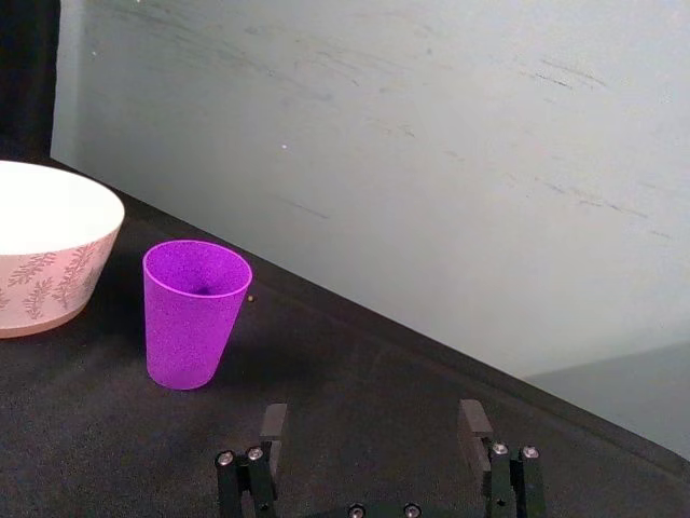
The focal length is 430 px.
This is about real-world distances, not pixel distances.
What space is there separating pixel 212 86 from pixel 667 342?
841 mm

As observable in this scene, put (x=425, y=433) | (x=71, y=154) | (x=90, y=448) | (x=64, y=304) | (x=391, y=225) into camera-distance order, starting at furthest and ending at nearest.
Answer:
(x=71, y=154) → (x=391, y=225) → (x=425, y=433) → (x=64, y=304) → (x=90, y=448)

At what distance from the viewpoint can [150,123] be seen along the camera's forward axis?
79.4cm

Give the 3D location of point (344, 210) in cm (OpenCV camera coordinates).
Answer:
(0.1, -8.4, 73.4)

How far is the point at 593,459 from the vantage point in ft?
1.119

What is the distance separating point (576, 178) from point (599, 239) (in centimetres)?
9.8

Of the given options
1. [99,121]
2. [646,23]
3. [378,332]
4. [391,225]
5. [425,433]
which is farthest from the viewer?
[99,121]

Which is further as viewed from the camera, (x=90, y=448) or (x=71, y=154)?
(x=71, y=154)

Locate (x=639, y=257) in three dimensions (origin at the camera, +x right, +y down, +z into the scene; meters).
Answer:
(0.430, -0.004, 0.612)

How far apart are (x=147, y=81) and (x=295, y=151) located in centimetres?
31.2

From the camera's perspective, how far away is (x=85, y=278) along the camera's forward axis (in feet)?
0.908

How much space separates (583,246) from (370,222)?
33.1 cm

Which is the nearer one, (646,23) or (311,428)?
(311,428)

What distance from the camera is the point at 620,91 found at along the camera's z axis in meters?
0.549

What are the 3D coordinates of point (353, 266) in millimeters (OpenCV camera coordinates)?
(16, 11, 766)

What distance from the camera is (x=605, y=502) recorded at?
0.310 m

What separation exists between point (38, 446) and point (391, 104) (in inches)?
23.26

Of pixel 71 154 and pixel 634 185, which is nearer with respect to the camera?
pixel 634 185

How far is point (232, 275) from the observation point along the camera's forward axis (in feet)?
0.933

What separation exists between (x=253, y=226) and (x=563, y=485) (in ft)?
2.092

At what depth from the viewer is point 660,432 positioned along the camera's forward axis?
70.0 centimetres

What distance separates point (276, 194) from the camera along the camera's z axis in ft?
2.509

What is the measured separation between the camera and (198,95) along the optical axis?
0.742 metres
